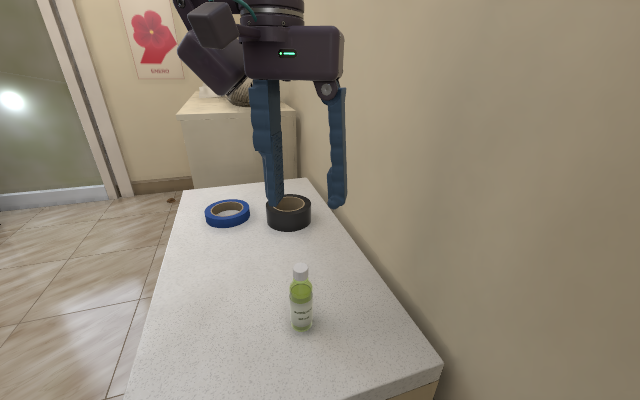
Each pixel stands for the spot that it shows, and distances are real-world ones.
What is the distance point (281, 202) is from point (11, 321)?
1095 millimetres

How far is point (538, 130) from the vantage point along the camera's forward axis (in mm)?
243

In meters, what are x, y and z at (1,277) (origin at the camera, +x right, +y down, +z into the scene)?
(-1.345, 0.327, 1.158)

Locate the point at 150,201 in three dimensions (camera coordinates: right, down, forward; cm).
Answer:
(-111.4, 1.0, 180.2)

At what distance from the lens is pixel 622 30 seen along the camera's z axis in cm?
18.5

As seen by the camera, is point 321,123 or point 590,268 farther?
point 321,123

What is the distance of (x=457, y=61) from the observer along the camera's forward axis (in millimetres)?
316

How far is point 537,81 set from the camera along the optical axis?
0.239 metres

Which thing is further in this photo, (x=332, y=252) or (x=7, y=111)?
(x=7, y=111)

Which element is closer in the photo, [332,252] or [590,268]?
[590,268]

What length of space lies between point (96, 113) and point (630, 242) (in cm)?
214.3

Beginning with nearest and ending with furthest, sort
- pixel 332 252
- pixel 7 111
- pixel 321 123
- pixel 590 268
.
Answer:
pixel 590 268 → pixel 332 252 → pixel 321 123 → pixel 7 111

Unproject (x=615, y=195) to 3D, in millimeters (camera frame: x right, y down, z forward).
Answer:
(214, -3, 199)

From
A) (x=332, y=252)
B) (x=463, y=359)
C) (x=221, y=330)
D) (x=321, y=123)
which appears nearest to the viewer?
(x=463, y=359)

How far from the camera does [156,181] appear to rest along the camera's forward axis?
188.2cm

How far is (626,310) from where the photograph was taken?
0.201 m

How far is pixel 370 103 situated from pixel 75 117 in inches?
74.27

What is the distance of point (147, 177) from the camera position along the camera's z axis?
1.866 m

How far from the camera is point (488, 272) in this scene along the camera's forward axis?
312mm

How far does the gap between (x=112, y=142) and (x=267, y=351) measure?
185.8cm

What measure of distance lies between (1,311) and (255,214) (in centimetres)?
108.7

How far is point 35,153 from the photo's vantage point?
161.2 centimetres

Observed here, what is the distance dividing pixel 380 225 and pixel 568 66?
36.9 centimetres
